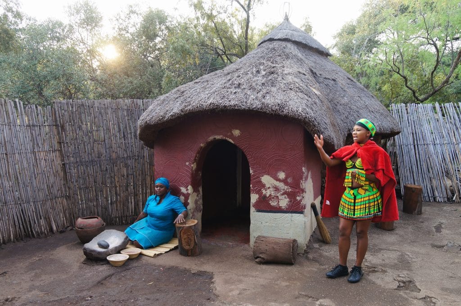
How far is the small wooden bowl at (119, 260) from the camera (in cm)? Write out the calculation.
Endpoints: (106, 260), (129, 256)
Actual size: about 26.9 cm
Size in pixels = sqrt((129 - 106)^2 + (260 - 256)^2) = 23 px
Focal length: about 310 px
Distance from the camera = focal length * actual size / size in pixels = 310 * 26.9 / 23 = 362.6 cm
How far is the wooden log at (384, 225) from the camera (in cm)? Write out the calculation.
Endpoints: (375, 226), (395, 225)
Actual size: about 32.4 cm
Size in pixels = sqrt((395 - 375)^2 + (226 - 225)^2) = 20 px
Distance from the camera = focal length * actual size / size in pixels = 310 * 32.4 / 20 = 502.2 cm
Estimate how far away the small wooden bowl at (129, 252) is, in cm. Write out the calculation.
Endpoints: (120, 252), (141, 252)
Actual size: about 26.5 cm
Size in pixels = 141 - 120 = 21 px
Distance from the camera = focal length * actual size / size in pixels = 310 * 26.5 / 21 = 391.2 cm
